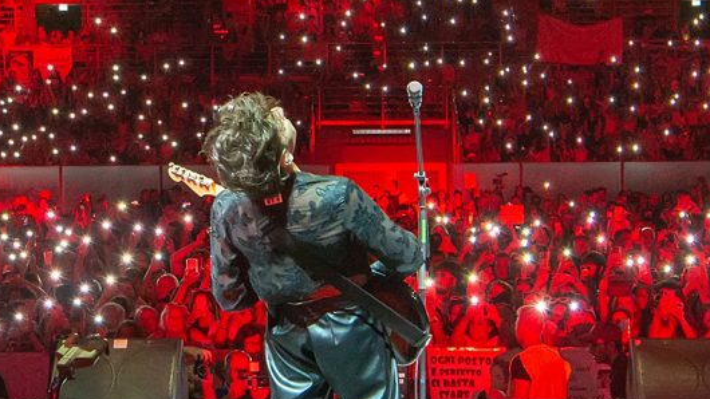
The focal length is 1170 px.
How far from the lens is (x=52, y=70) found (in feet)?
44.4

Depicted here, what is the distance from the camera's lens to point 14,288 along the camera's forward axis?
28.6 ft

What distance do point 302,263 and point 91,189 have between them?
9.76 m

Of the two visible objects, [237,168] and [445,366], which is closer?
[237,168]

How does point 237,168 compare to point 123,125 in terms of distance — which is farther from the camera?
point 123,125

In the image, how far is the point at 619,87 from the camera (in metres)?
13.0

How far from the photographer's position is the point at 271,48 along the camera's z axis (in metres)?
13.4

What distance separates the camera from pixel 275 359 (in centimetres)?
333

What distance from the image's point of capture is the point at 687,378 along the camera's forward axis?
562 centimetres

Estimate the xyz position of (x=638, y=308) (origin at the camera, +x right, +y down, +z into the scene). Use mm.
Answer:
(1880, 725, 7690)

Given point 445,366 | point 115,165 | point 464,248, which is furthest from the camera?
point 115,165

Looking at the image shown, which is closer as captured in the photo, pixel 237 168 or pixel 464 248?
pixel 237 168

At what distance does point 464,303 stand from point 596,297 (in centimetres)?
132

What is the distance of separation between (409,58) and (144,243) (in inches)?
171

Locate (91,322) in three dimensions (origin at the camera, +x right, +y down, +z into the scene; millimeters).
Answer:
(-1701, 791, 7682)

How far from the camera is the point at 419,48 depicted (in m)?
13.4

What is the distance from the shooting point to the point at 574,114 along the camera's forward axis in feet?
42.0

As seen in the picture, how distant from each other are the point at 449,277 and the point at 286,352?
514 cm

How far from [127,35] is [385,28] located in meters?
3.10

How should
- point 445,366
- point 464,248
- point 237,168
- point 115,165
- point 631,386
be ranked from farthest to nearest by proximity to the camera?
point 115,165, point 464,248, point 445,366, point 631,386, point 237,168

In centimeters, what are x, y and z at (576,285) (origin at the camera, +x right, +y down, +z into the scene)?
(163, 64, 854)

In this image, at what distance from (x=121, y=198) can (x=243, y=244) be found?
9470mm

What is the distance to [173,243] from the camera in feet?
32.3
